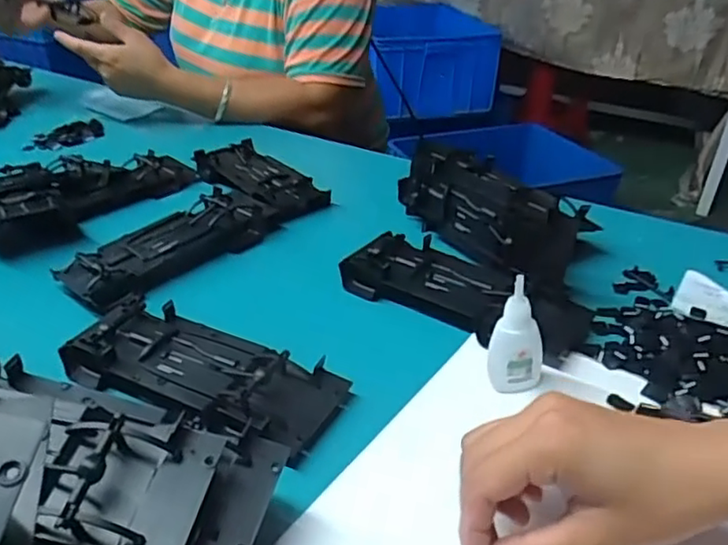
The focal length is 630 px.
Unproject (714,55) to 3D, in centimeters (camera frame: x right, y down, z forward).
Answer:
(117.1, -72.6, 212.0)

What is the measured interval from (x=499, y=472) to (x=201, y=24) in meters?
0.927

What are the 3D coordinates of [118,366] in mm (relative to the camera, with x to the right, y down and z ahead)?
(-163, 63, 422)

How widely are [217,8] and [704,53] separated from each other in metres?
1.865

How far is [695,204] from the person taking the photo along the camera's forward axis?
247.7 centimetres

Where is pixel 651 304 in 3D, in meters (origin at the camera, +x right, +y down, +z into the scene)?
(0.226, 0.025, 0.497)

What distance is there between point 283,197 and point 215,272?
101mm

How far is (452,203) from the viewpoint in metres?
0.567

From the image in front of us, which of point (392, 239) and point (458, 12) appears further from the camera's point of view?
point (458, 12)

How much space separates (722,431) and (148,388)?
0.322 metres

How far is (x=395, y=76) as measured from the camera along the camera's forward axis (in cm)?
236.7

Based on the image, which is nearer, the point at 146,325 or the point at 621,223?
the point at 146,325

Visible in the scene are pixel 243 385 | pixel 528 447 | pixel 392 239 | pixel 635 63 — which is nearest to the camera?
pixel 528 447

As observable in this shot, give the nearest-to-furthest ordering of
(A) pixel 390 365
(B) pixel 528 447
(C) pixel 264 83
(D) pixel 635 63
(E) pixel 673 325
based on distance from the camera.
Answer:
(B) pixel 528 447 < (E) pixel 673 325 < (A) pixel 390 365 < (C) pixel 264 83 < (D) pixel 635 63

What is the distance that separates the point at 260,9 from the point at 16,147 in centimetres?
39.2

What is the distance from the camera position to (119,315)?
0.470 m

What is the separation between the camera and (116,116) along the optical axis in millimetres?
925

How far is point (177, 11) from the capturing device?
1042mm

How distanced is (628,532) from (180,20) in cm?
101.6

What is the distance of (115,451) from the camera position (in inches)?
11.30

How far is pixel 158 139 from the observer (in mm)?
868

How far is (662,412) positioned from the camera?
394 millimetres

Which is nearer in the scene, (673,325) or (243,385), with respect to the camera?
(243,385)
